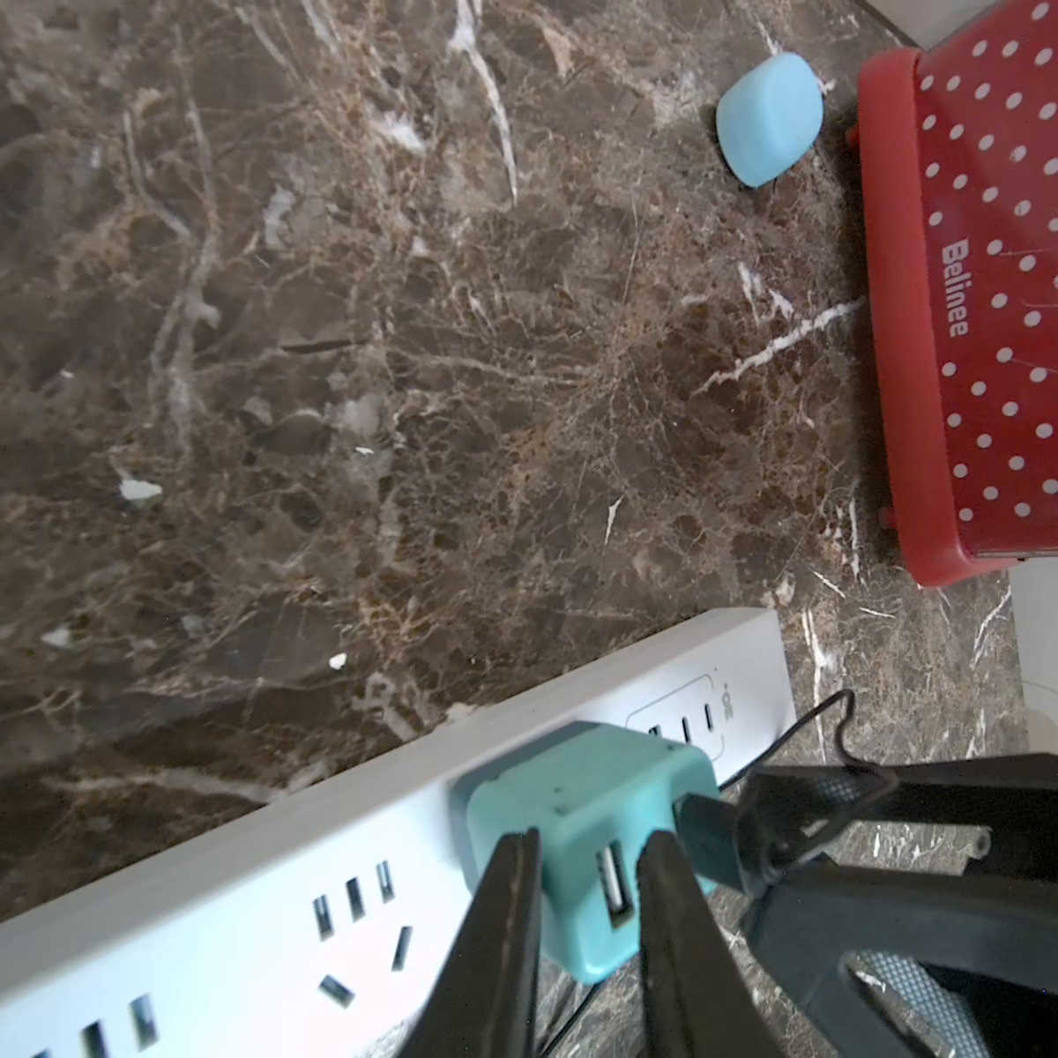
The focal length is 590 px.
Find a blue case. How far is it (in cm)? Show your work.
Position in the image: (768, 120)
Edges: (723, 155), (820, 82)
Span in pixels = sqrt((820 - 723)^2 + (155 - 82)^2) = 121 px
True span ≈ 5.6 cm
Depth = focal length * true span / span in pixels = 590 * 5.6 / 121 = 27.3 cm
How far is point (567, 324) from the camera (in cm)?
20.6
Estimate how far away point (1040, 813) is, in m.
0.129
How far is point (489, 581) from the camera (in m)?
0.180
